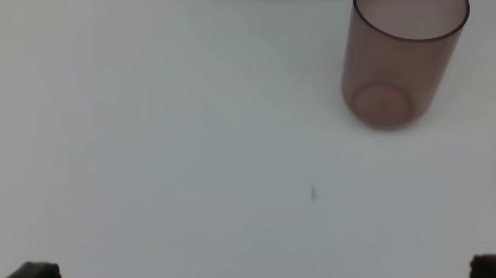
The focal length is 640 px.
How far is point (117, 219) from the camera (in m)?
0.409
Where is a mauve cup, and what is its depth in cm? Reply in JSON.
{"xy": [410, 15], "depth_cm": 41.4}
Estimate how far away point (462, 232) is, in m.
0.399
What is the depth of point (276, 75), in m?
0.487
